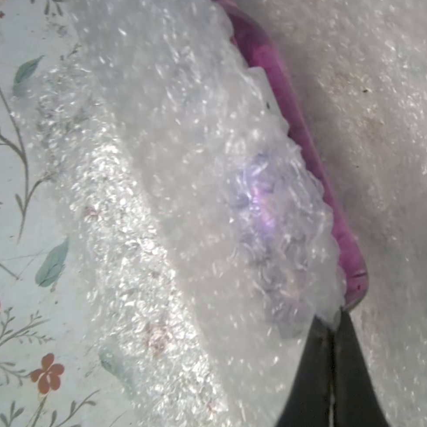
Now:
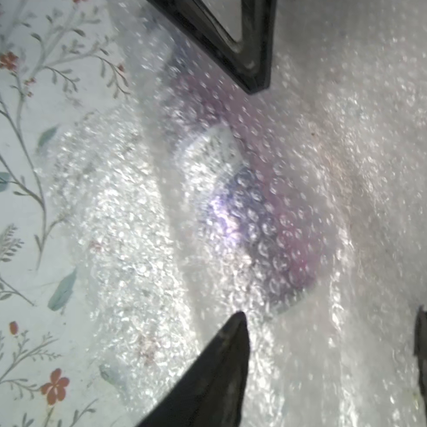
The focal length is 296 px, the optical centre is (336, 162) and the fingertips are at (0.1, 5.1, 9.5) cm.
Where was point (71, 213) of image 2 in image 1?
[59, 171]
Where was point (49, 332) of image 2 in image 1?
[37, 311]
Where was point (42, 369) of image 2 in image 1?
[31, 352]
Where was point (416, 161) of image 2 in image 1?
out of view
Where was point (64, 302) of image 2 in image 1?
[54, 278]
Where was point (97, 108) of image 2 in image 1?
[88, 39]
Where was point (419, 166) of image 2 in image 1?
out of view
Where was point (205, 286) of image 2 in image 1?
[228, 272]
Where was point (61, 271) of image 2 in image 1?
[49, 241]
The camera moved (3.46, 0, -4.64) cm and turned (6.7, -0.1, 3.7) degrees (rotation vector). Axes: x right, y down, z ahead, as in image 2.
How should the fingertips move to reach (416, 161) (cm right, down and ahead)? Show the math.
Match in image 1: out of view, so can't triangulate
Depth ≈ 23.0 cm
Right of the camera = (x − centre x) × depth / focal length = (416 − 336) × 23.0 / 296 = 6.2 cm
Down from the camera = (y − centre y) × depth / focal length = (161 − 162) × 23.0 / 296 = -0.1 cm
From the fingertips = (right, down, depth) − fingertips = (6.2, -0.1, 23.0) − (0.1, 5.1, 9.5) = (6.1, -5.2, 13.5) cm
Is that point where the fingertips would close? no
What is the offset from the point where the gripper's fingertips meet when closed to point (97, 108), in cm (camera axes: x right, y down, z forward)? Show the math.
Match in image 1: (88, 39)
Lens distortion: small, but non-square pixels can throw off triangulation
Depth ≈ 23.4 cm
Right of the camera ≈ -18.9 cm
Down from the camera ≈ -3.9 cm
From the fingertips = (right, down, depth) − fingertips = (-18.9, -3.9, 23.4) − (0.1, 5.1, 9.5) = (-19.0, -9.0, 13.9) cm
Is that point where the fingertips would close? no
